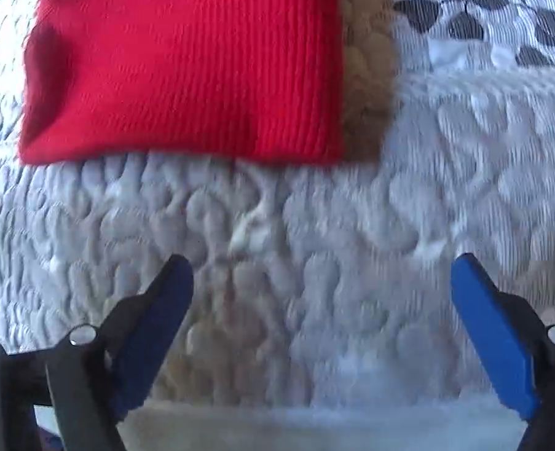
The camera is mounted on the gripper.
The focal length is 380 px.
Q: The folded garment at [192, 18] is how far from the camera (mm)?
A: About 166 millimetres.
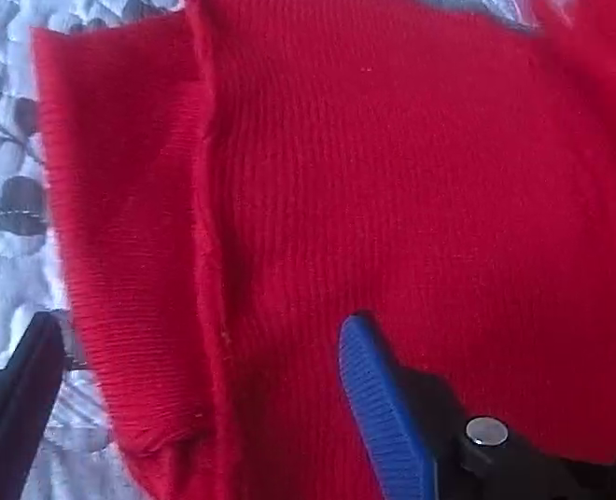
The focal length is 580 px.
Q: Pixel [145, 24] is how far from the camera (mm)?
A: About 224 millimetres.
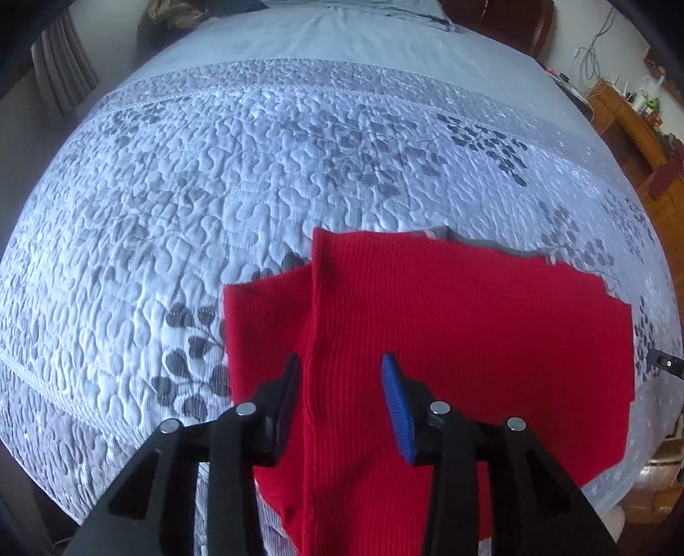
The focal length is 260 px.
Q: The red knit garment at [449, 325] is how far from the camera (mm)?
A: About 194 millimetres.
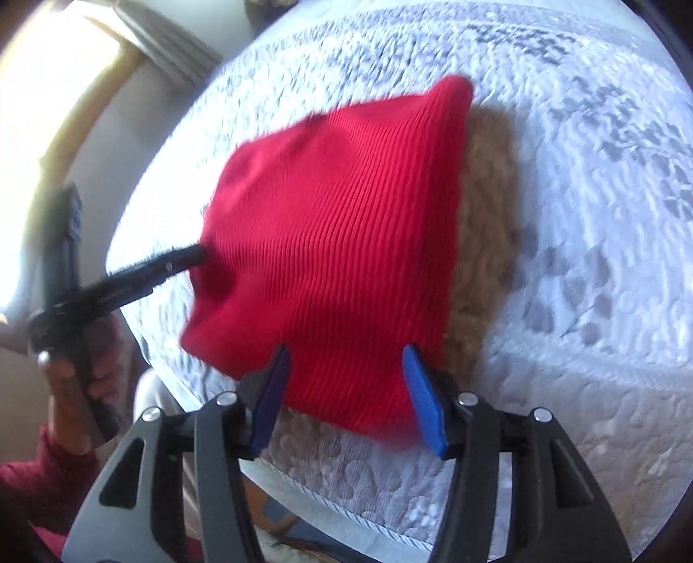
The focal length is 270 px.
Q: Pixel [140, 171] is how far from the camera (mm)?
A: About 868 millimetres.
